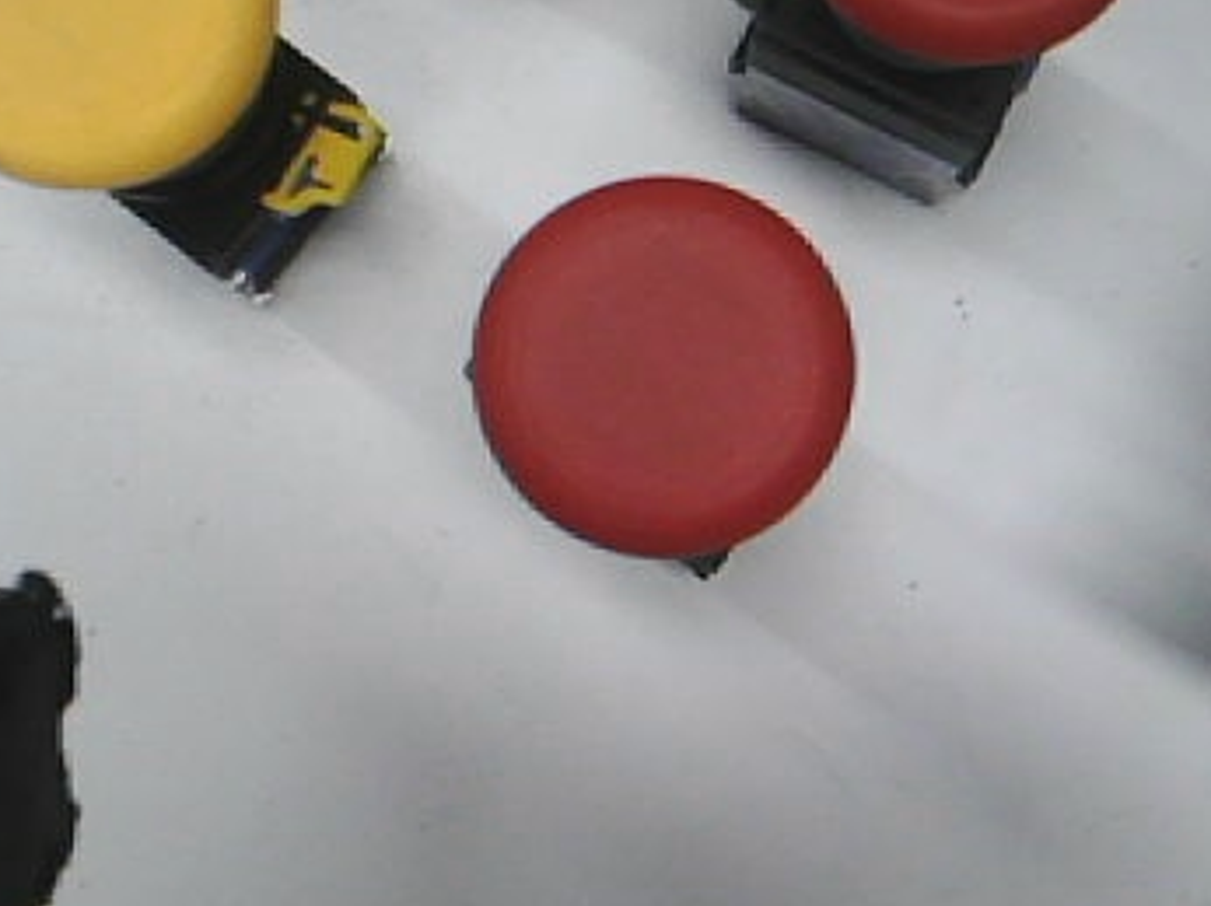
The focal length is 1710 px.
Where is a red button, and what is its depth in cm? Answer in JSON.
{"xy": [659, 365], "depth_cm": 16.7}
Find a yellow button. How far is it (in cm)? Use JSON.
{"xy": [85, 8], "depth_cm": 17.2}
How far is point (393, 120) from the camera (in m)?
0.246
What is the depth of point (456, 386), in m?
0.240
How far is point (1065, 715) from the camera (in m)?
0.235
